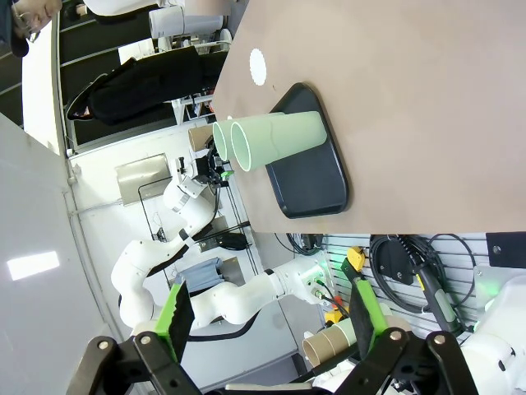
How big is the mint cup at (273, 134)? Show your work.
Physical span ≈ 16.7 cm
Opposite edges: (233, 149), (320, 117)
Span in pixels = √((320 − 233)² + (149 − 117)²) = 93 px
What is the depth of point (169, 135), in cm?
416.1
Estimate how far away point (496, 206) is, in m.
0.260
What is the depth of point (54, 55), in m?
3.408
